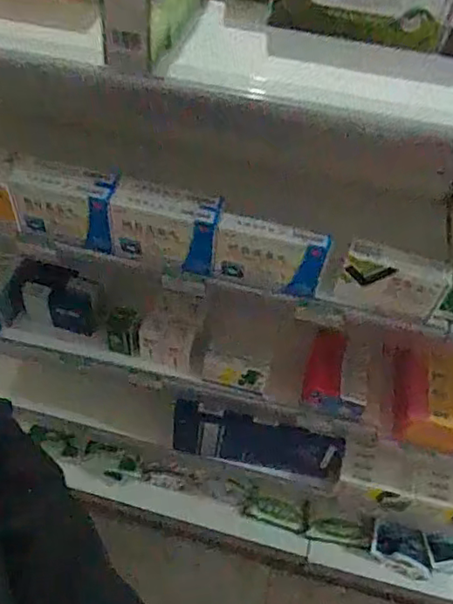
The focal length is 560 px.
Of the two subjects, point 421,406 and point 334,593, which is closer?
point 421,406

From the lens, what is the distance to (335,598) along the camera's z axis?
133.3 cm

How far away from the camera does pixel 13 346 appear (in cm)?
96.6

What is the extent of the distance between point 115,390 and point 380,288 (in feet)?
1.761

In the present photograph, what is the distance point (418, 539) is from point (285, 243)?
0.931m

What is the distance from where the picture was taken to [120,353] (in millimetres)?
952

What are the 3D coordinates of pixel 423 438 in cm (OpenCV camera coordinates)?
(31.4, 22.1, 88.9)

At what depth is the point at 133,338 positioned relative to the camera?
3.114 feet

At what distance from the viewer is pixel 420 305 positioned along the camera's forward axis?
68.3 cm

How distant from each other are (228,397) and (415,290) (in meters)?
0.396

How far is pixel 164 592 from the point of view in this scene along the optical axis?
4.398ft

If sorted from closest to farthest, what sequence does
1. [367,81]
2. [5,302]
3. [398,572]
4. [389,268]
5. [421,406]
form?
1. [367,81]
2. [389,268]
3. [421,406]
4. [5,302]
5. [398,572]

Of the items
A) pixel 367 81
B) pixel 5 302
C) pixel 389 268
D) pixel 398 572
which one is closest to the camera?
pixel 367 81

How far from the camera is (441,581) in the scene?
127.1 centimetres

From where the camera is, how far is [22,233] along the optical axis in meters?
0.736

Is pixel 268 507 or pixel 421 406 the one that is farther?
pixel 268 507

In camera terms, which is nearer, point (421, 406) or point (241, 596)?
point (421, 406)

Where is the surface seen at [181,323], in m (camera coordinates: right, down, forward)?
(-0.078, 0.038, 0.931)

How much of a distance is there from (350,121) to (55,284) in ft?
1.931

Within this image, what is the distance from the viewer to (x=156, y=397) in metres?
0.990

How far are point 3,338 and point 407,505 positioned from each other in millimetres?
830

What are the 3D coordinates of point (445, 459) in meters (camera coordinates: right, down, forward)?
(0.357, 0.260, 0.909)

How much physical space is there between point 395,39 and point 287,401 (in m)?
0.527
